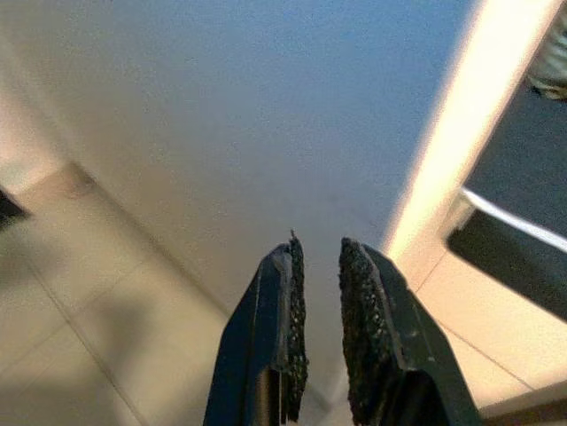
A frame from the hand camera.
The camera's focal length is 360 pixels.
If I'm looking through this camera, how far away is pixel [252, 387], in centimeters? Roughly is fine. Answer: About 6 centimeters.
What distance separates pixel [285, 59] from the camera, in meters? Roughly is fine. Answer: It's 0.20 meters away.
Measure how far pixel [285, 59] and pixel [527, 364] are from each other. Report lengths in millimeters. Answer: Looks like 869 millimeters.
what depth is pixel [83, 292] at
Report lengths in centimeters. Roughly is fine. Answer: Estimated at 92 centimeters.
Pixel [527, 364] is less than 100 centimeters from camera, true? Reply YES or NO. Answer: YES.
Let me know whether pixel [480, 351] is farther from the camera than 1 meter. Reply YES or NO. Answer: NO.
